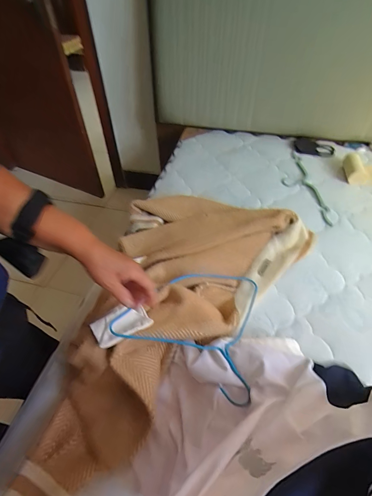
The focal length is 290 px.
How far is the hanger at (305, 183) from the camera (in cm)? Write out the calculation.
Endpoints: (291, 152), (333, 225)
Actual size: about 29.0 cm
Size in the image = sqrt((333 - 291)^2 + (225 - 152)^2) = 84 px
Distance = focal length * actual size / size in the image = 290 * 29.0 / 84 = 100.1 cm
